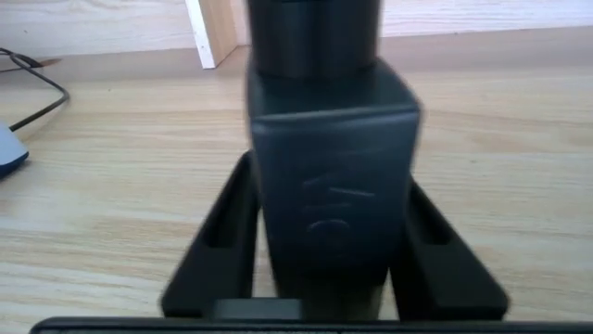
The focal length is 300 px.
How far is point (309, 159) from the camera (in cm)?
6.3
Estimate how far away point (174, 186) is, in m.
0.212
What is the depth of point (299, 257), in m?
0.081
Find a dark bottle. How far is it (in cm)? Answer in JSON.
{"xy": [334, 108], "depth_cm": 5.9}
